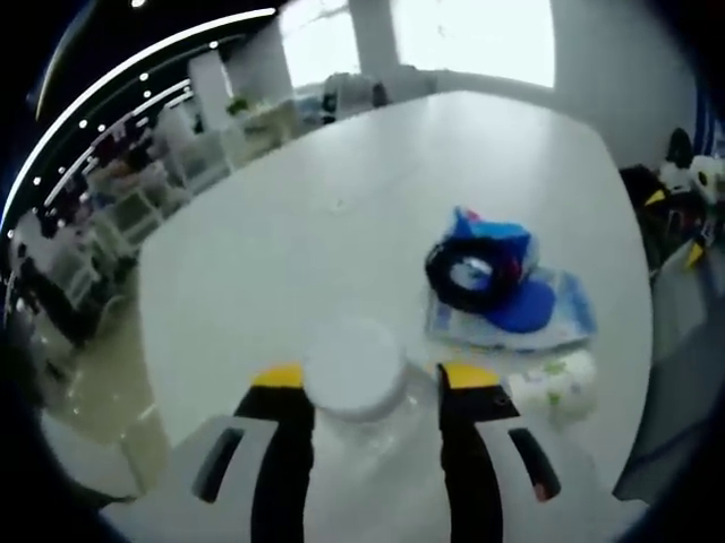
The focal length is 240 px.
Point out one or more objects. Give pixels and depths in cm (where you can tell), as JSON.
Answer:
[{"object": "black coiled cable", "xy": [470, 277]}, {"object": "white cap", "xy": [355, 368]}, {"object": "white paper cup", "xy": [555, 385], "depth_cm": 13.1}, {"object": "flat blue-and-white packet", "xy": [574, 316], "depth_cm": 20.7}]

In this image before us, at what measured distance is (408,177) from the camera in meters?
0.490

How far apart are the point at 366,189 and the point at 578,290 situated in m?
0.418

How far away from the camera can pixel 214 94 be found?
10.239ft

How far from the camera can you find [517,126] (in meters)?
0.757

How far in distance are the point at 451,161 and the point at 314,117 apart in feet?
7.931

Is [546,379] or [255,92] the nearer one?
[546,379]

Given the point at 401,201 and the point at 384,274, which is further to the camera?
the point at 401,201

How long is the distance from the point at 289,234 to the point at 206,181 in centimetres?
171.9

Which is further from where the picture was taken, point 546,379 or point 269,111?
point 269,111

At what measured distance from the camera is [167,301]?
1.107 feet

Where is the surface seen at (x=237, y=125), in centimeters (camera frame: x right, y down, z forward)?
(-162.9, -170.0, 219.7)

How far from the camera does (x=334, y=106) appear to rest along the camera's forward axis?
82.87 inches

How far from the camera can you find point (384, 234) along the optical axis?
370mm

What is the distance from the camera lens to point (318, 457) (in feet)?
0.559

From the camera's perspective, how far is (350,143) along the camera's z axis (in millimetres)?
709

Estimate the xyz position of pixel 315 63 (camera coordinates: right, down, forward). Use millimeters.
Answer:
(-914, -3246, 2763)

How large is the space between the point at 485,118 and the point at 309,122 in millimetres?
2211
